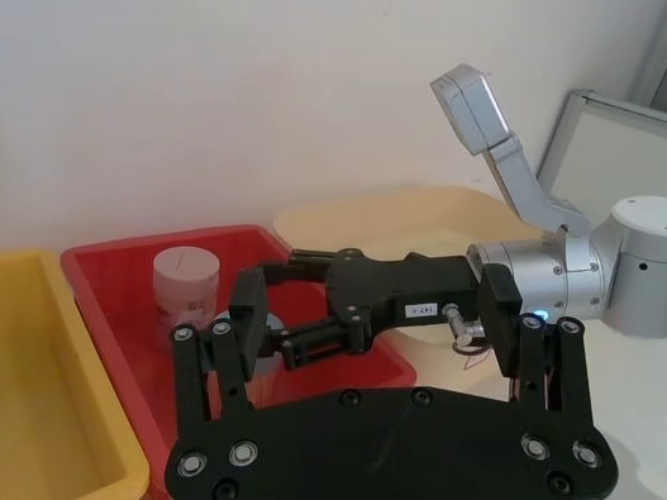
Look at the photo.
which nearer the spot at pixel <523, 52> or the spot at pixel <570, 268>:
spot at pixel <570, 268>
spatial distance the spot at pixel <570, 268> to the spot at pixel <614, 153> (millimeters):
666
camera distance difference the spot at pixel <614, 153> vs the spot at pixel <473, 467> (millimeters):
734
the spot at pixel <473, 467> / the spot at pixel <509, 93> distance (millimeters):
744
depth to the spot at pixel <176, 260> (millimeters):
422
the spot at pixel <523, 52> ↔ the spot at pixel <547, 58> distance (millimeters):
74
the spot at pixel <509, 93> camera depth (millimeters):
750
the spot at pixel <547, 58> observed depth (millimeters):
767
